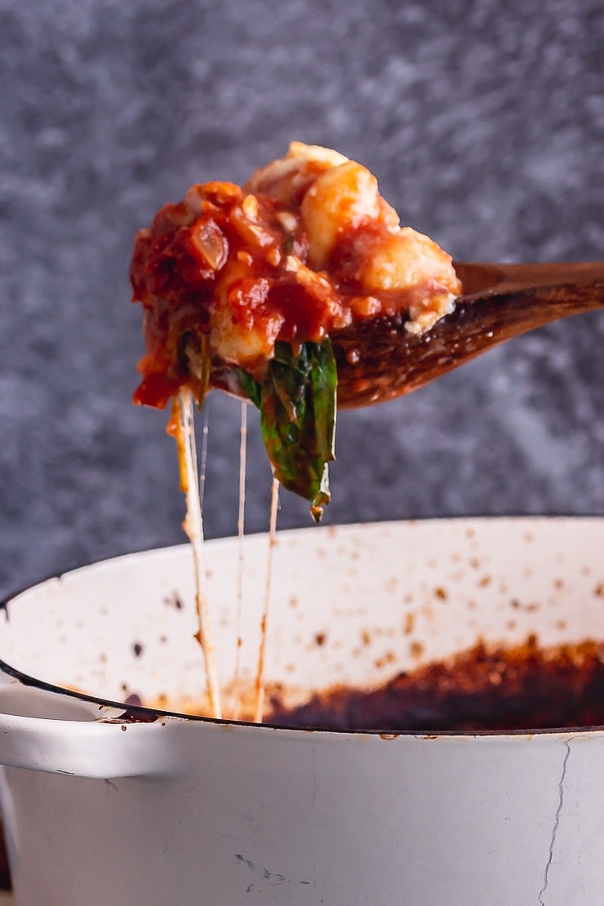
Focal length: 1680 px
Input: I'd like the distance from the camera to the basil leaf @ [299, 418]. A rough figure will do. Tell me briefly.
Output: The camera is 0.46 metres from the basil leaf @ [299, 418].
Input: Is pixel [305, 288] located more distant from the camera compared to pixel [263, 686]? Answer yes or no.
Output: no
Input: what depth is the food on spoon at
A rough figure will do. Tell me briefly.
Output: That's 0.45 metres.
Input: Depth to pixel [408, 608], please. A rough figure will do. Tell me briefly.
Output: The camera is 0.60 metres from pixel [408, 608].
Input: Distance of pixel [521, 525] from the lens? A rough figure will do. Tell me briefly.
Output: Estimated at 0.60 metres.
